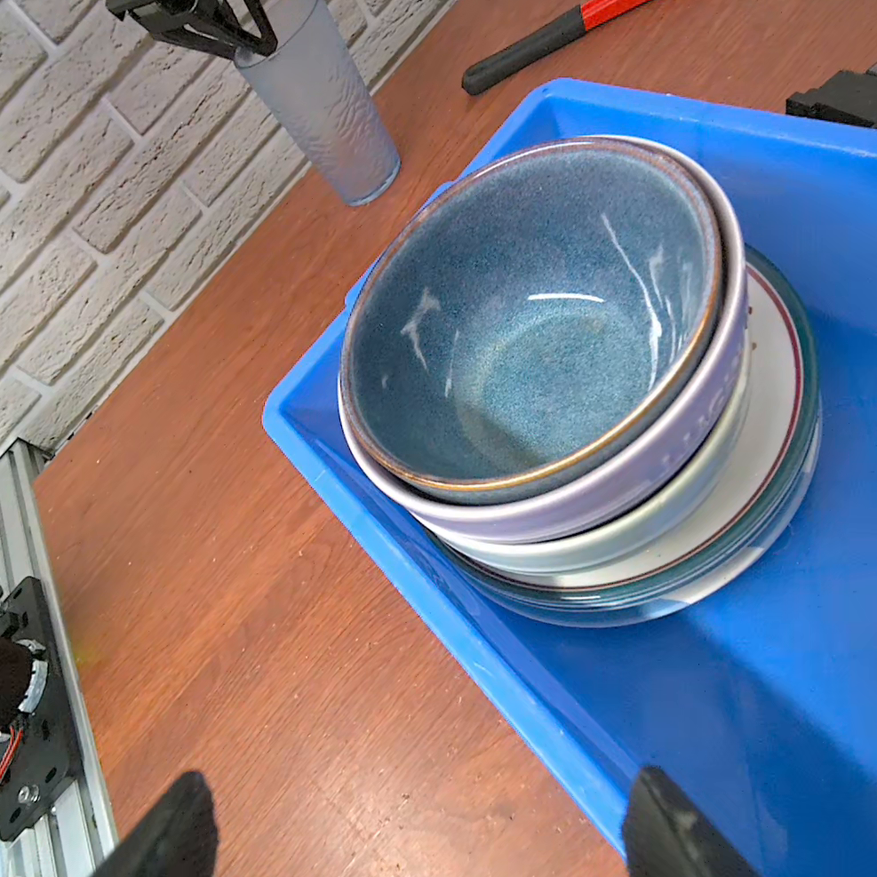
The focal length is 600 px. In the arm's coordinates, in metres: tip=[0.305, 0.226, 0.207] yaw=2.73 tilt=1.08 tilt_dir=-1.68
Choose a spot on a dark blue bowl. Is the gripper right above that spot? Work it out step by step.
Dark blue bowl: at (521, 328)
Going straight down, the gripper lands at: (580, 815)
Gap right in the image: about -0.004 m
Gap up in the image: about 0.188 m
Image right, in the arm's axes = (cos(yaw), sin(yaw)) = (cos(2.73), sin(2.73)) = (-0.916, 0.400)
Image up, in the arm's axes = (-sin(yaw), cos(yaw)) = (-0.400, -0.916)
Move = gap right * image right + gap up * image up = -0.004 * (-0.916, 0.400) + 0.188 * (-0.400, -0.916) = (-0.072, -0.174) m
New position = tip + move = (0.305, 0.226) + (-0.072, -0.174) = (0.233, 0.052) m
Length of the move = sqrt((-0.072)^2 + (-0.174)^2) = 0.188 m
Lined up (within 0.02 m)? 0.188 >= 0.02, so no
